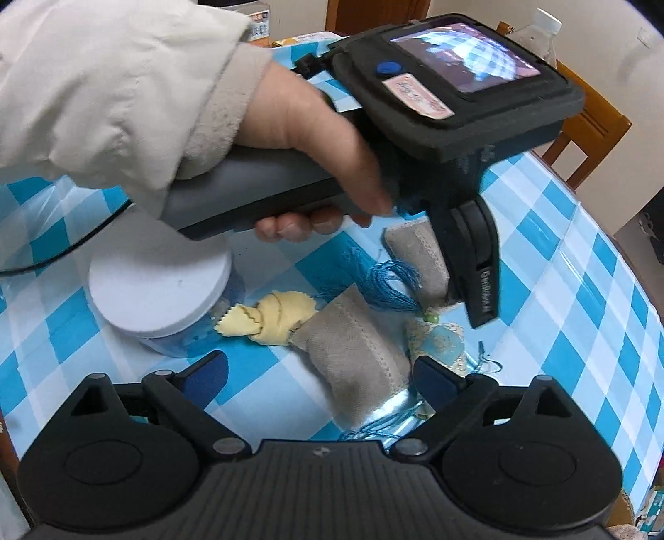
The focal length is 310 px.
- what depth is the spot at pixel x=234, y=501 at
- It's 4.1 cm away.
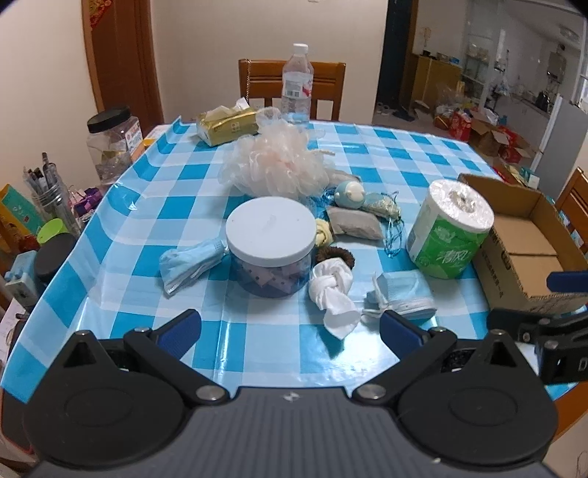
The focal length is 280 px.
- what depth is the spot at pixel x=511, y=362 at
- It's 6.2 cm away.
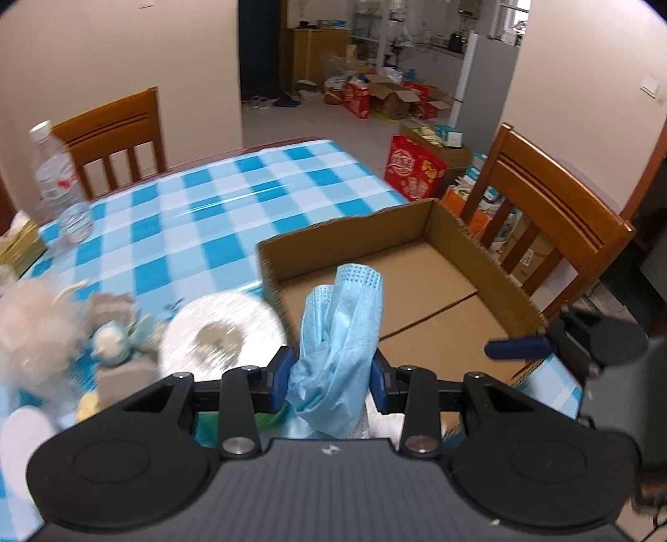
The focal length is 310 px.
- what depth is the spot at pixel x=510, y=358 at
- It's 19.6 cm away.
